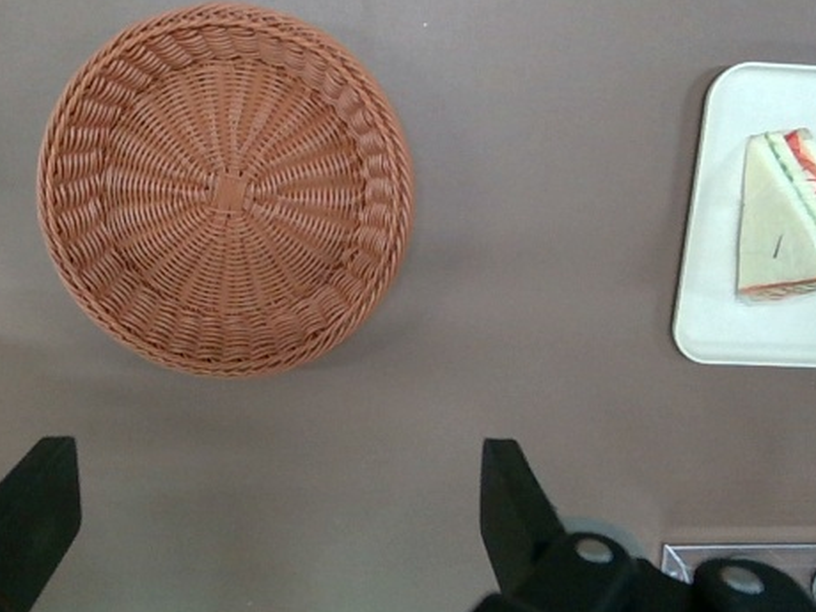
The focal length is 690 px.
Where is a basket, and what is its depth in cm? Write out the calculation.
Position in the image: (227, 201)
Edges: (38, 190), (412, 190)
Size in the image = 412 - 38 = 374 px
True size ≈ 29.0 cm
Depth = focal length × true size / size in the image = 690 × 29.0 / 374 = 53.5 cm
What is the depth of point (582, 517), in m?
0.651
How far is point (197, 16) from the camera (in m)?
0.511
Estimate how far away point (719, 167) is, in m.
0.589
